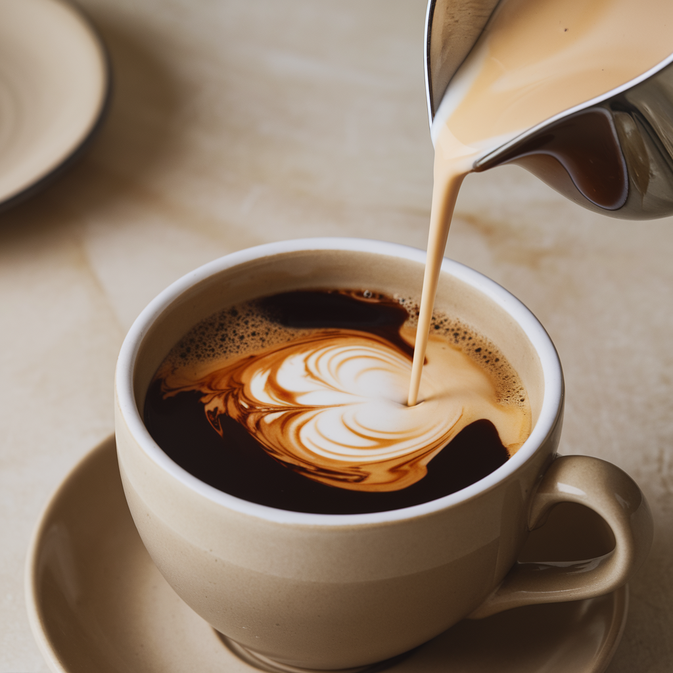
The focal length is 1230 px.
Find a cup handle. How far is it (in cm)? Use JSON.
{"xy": [591, 571], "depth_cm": 26.4}
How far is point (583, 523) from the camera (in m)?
0.30
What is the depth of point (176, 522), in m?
0.25
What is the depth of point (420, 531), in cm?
24.1
